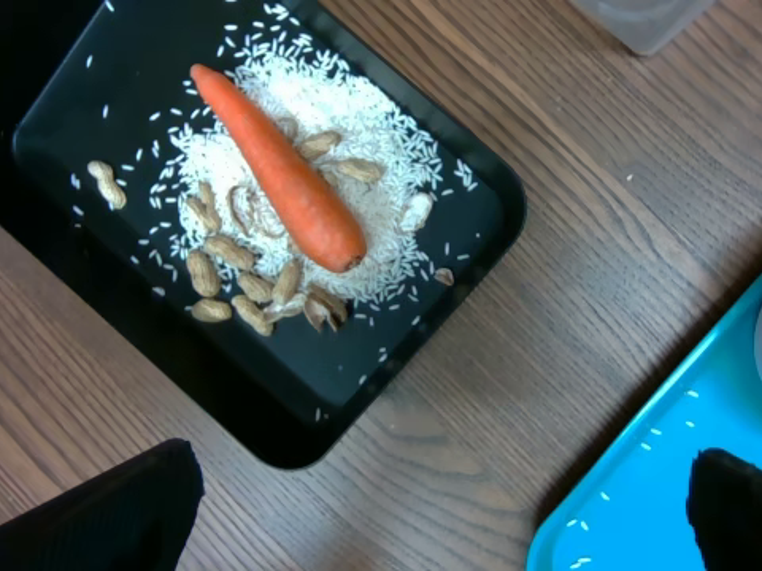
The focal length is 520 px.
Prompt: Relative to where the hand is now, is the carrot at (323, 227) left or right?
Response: left

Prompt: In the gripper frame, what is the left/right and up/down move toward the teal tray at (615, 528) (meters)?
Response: right by 0.092, then down by 0.166

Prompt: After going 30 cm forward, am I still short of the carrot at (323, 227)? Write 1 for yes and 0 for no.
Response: 0

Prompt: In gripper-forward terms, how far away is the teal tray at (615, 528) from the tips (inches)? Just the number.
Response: 4.7

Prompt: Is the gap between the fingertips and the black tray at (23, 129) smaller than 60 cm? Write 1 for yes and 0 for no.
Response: 1

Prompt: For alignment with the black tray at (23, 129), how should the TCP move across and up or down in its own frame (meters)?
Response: left by 0.246, then up by 0.024

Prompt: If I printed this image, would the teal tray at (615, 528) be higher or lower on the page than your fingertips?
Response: lower

